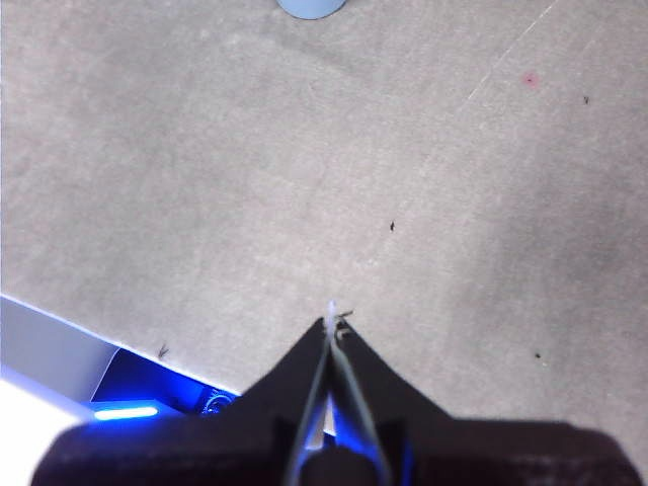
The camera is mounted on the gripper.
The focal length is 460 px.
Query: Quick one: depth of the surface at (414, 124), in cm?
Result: 30.2
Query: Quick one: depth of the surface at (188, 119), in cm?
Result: 31.9
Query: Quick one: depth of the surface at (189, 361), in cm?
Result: 28.5
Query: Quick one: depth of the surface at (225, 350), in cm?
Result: 28.4
